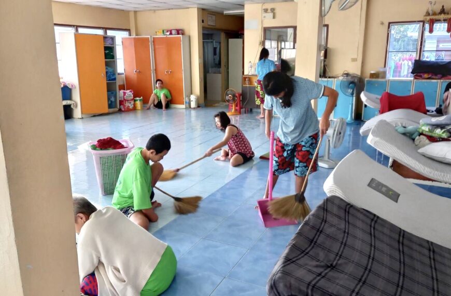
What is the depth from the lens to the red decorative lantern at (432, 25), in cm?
723.8
